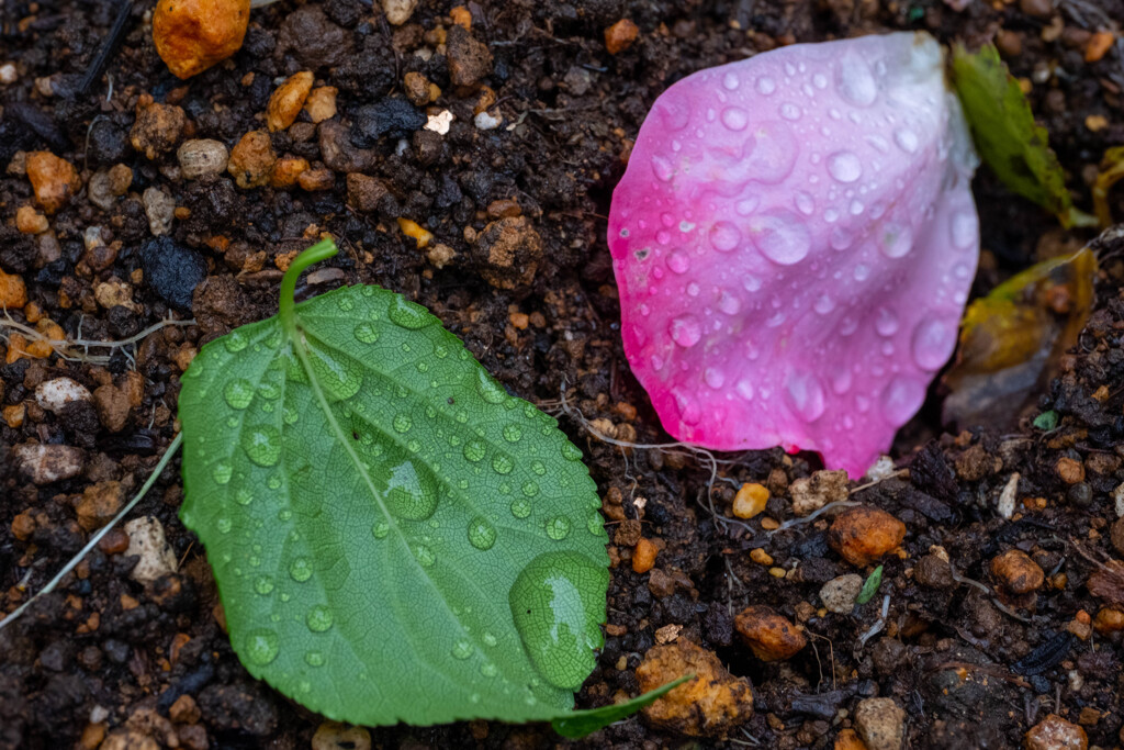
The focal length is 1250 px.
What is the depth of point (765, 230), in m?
0.12
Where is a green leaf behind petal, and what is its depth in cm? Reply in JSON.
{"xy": [1011, 132], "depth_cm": 13.0}
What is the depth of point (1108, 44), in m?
0.14
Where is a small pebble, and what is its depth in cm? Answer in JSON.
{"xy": [864, 534], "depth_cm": 11.1}
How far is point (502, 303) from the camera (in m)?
0.12
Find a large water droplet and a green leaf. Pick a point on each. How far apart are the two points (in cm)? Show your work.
Large water droplet: pixel (560, 615), depth ≈ 10.4 cm
Green leaf: pixel (391, 515), depth ≈ 10.4 cm
Offset across the image ≈ 1.6 cm
Depth offset = 10.4 - 10.4 = 0.0 cm
Total distance = sqrt(offset across the image^2 + depth offset^2) = sqrt(1.6^2 + 0.0^2) = 1.6 cm
